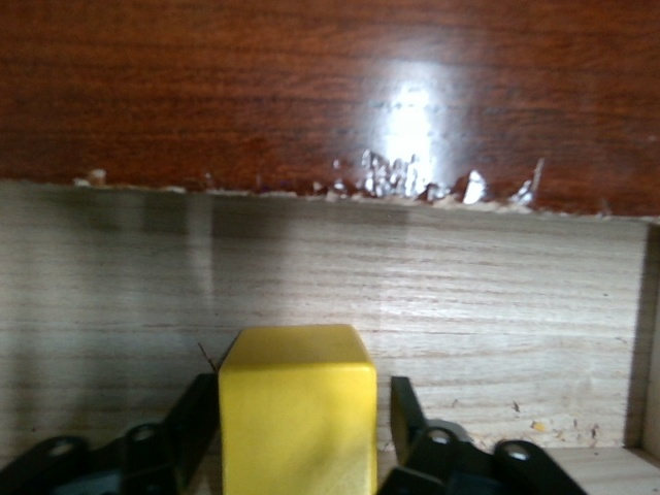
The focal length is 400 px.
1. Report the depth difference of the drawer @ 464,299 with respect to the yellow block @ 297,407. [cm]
5.7 cm
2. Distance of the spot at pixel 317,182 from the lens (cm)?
8.2 cm
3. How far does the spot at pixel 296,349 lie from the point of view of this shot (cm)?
13.8 cm
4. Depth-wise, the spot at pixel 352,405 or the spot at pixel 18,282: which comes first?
the spot at pixel 352,405
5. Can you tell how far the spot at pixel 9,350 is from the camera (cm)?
16.1 cm
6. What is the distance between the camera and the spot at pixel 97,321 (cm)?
16.3 cm
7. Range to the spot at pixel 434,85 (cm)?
8.4 cm
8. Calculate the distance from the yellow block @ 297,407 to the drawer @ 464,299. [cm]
9.3 cm
